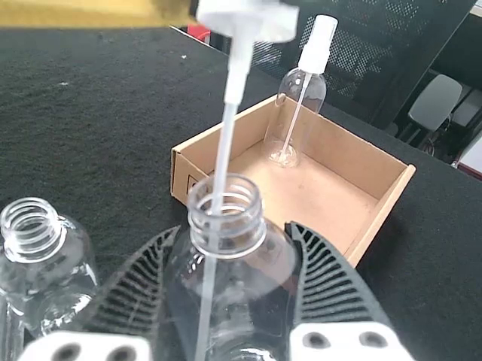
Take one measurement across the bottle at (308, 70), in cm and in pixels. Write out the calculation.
Real size ≈ 13.6 cm
Edges: (278, 163), (327, 16)
Apparent size = √((327 − 278)² + (163 − 16)²) = 155 px
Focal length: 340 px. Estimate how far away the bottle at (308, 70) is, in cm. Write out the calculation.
Distance from the camera = focal length × real size ÷ apparent size = 340 × 13.6 ÷ 155 = 29.8 cm
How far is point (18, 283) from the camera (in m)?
0.152
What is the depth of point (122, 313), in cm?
9.3
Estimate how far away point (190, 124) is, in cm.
36.0
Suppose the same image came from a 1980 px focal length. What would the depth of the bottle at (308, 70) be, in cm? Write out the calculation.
Distance from the camera = focal length × real size ÷ apparent size = 1980 × 13.6 ÷ 155 = 173.7 cm
